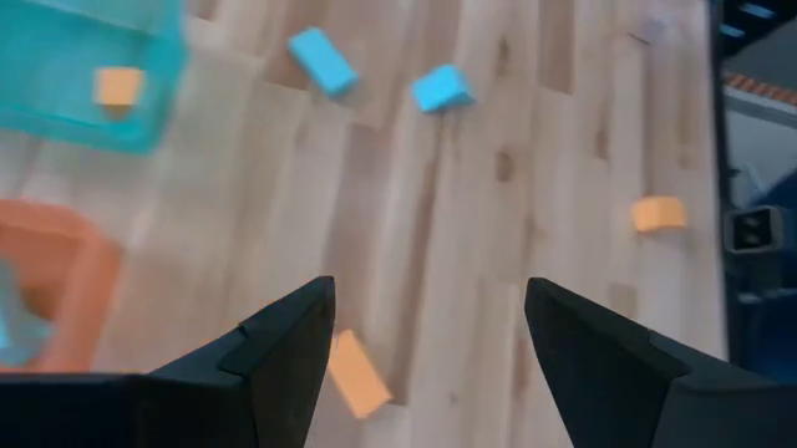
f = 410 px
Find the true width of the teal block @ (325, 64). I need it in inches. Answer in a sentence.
The true width of the teal block @ (325, 64) is 1.3 in.
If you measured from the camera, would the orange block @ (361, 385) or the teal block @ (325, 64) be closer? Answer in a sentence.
Between the orange block @ (361, 385) and the teal block @ (325, 64), the one that comes first in depth is the orange block.
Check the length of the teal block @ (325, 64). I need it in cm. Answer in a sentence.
The span of the teal block @ (325, 64) along its longest direction is 6.4 cm.
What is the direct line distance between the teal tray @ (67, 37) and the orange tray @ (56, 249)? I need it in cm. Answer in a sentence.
The teal tray @ (67, 37) and the orange tray @ (56, 249) are 17.3 cm apart.
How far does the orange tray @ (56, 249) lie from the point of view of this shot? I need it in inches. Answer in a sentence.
The depth of the orange tray @ (56, 249) is 11.3 in.
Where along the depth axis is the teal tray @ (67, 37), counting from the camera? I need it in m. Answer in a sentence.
From where the picture was taken, the teal tray @ (67, 37) is about 0.321 m away.
